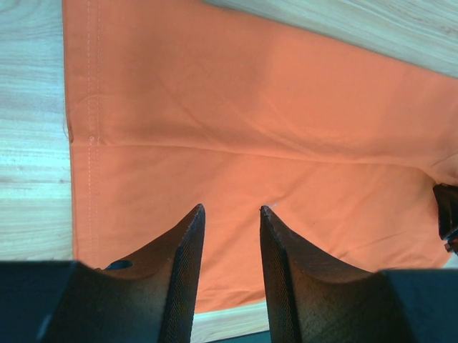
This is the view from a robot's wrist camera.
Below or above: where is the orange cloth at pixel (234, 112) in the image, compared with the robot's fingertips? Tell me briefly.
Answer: In the image, the orange cloth at pixel (234, 112) is above the robot's fingertips.
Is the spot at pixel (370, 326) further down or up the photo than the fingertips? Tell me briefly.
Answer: In the photo, the spot at pixel (370, 326) appears further down.
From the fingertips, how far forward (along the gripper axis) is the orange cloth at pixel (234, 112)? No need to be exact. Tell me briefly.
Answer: About 12 centimeters, forward only.
